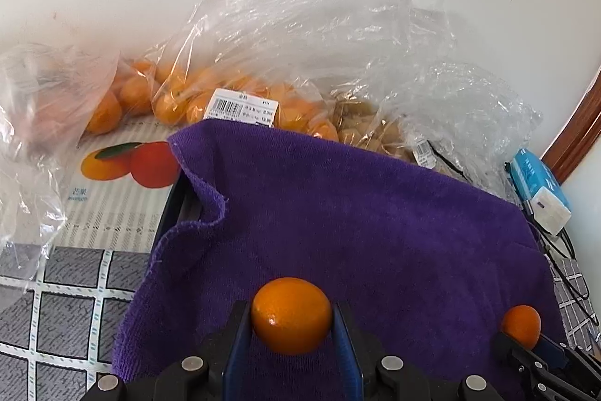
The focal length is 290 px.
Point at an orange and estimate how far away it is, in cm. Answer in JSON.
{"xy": [291, 313], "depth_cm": 10.4}
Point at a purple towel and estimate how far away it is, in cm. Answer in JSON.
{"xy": [428, 258], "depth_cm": 20.4}
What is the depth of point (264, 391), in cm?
12.2
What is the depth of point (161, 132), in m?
0.218
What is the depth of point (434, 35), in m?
0.233
